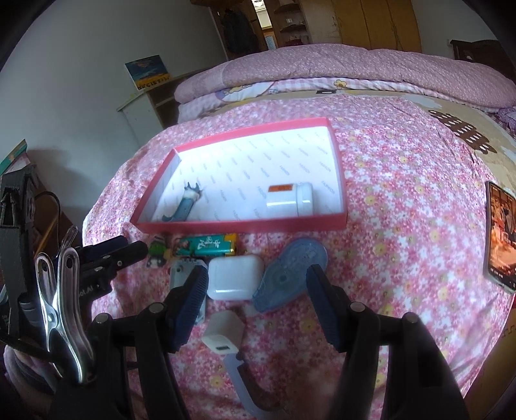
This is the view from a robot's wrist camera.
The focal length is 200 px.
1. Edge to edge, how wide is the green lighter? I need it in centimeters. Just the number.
2.3
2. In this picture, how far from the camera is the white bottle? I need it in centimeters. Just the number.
17.6
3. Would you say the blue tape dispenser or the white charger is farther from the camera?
blue tape dispenser
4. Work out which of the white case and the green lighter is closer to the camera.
white case
